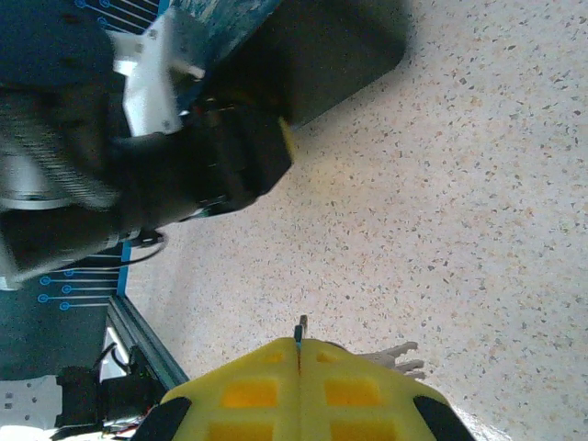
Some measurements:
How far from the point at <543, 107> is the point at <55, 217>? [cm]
24.2 centimeters

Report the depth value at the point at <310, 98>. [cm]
24.7 centimeters

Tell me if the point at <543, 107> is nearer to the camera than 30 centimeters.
yes

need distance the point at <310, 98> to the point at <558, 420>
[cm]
22.4 centimeters

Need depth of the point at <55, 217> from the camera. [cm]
16.2 centimeters

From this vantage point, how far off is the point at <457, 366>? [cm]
20.1 centimeters

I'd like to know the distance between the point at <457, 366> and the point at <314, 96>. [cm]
19.0 centimeters

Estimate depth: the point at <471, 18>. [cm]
21.3 centimeters

